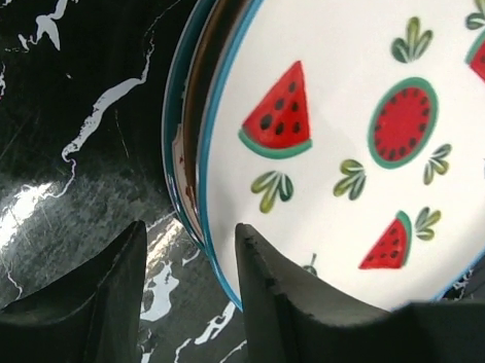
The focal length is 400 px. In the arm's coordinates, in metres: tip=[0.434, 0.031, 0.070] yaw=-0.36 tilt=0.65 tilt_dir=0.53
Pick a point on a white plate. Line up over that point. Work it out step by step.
White plate: pixel (373, 36)
Going straight down, the gripper lands at: (144, 179)
Error right in the picture ≈ 0.074 m
Error up in the picture ≈ 0.068 m
Picture right, in the arm's axes = (cos(yaw), sin(yaw)) = (cos(-0.36), sin(-0.36)) = (0.936, -0.352)
Picture up, in the arm's axes = (-sin(yaw), cos(yaw)) = (0.352, 0.936)
Move = error right · picture right + error up · picture up = 0.074 · (0.936, -0.352) + 0.068 · (0.352, 0.936) = (0.093, 0.038) m
Target = tip + move = (0.434, 0.031) + (0.093, 0.038) = (0.527, 0.069) m
Distance to move = √(0.093² + 0.038²) = 0.100 m
Lined up before moving (within 0.02 m)? 0.100 ≥ 0.02, so no
